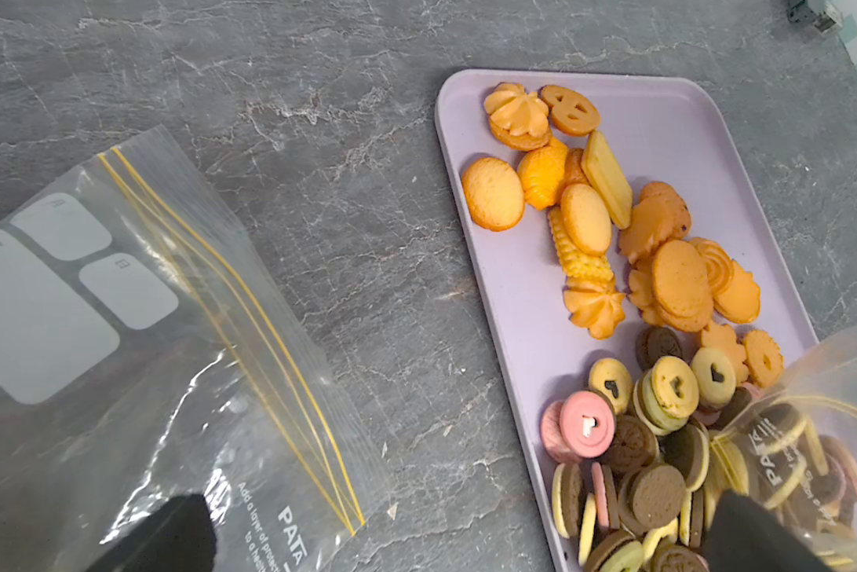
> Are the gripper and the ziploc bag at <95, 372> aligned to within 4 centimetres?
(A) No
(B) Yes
A
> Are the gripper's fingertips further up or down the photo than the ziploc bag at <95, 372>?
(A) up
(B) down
B
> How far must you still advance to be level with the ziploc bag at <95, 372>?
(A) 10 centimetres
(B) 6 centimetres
B
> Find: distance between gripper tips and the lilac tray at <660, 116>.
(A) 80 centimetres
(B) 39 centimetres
B
